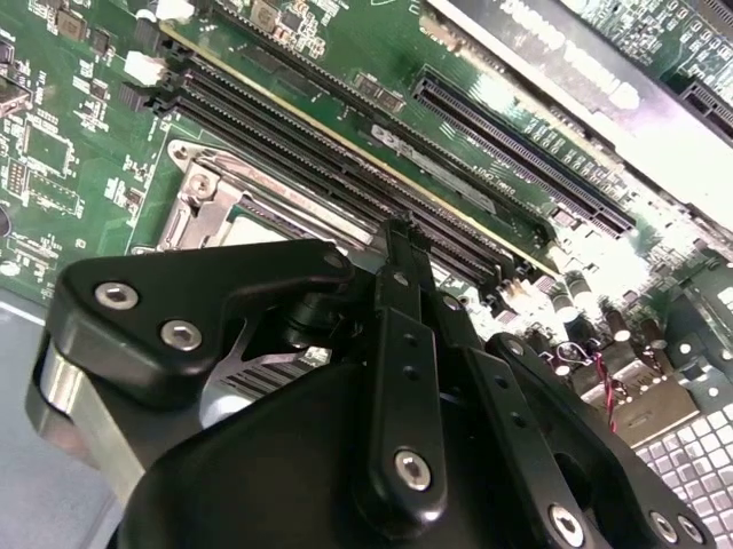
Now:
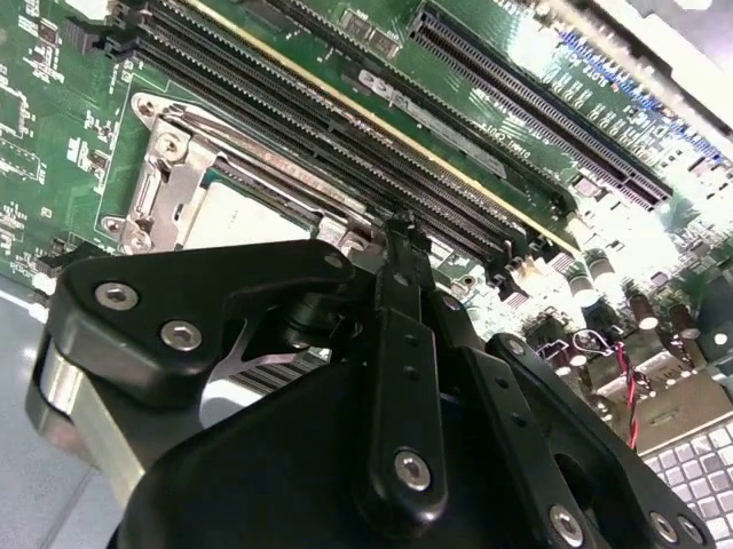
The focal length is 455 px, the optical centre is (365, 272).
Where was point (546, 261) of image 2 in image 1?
[531, 282]
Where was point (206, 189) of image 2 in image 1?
[232, 223]
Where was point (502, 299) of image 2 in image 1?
[493, 316]
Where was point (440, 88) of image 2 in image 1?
[437, 136]
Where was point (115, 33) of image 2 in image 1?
[162, 94]
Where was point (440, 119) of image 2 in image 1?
[439, 164]
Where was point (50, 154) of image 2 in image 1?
[90, 192]
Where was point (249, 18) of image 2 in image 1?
[280, 85]
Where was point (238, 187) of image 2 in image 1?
[260, 220]
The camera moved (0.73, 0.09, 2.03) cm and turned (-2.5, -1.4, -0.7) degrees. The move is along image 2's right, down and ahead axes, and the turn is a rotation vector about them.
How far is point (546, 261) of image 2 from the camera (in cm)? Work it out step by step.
Match in image 1: (531, 282)
Lens distortion: small
Corrected for the turn = (531, 282) rotated by (2.5, 1.4, 0.7) degrees = (544, 264)
Parallax in y = 264 - 261 = 3 px, too small to triangulate
Depth by eye ≈ 13.9 cm
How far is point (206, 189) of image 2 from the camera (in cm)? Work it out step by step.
Match in image 1: (232, 223)
Lens distortion: small
Corrected for the turn = (232, 223) rotated by (2.5, 1.4, 0.7) degrees = (244, 202)
Parallax in x = 244 - 206 = 38 px
Pixels from centre = 244 - 365 = -121 px
Depth = (focal length · move right - pixels from centre · move ahead) / parallax = (455 · 0.73 - (-121) · 2.03) / 38 = (332.15 - (-245.63)) / 38 = 577.78 / 38 = 15.2 cm
